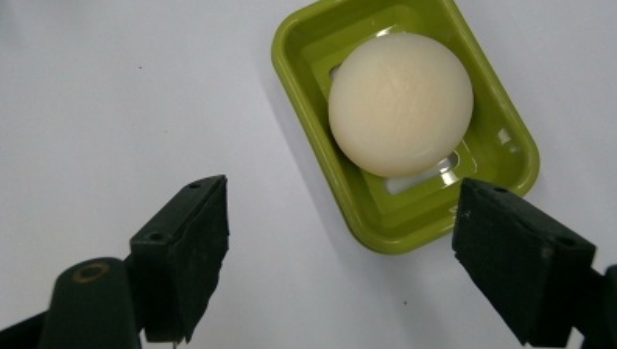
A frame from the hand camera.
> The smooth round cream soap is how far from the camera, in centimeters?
~14.7 cm
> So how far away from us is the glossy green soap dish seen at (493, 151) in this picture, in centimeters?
~17.0 cm
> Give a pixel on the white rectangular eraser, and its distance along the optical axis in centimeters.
No white rectangular eraser in view
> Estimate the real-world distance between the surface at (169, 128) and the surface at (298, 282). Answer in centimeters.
~11.9 cm
